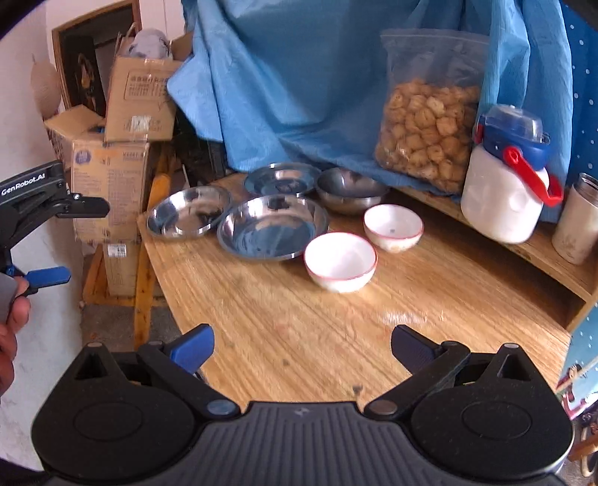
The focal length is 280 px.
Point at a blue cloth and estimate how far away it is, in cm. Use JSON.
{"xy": [281, 80], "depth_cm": 50.5}
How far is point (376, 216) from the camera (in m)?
0.407
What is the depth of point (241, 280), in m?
0.361
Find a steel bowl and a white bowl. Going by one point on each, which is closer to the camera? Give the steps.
Steel bowl: pixel (277, 227), depth ≈ 43.0 cm
White bowl: pixel (341, 262), depth ≈ 34.9 cm
Depths: 34.9 < 43.0
Closer: white bowl
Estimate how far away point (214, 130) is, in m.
0.526
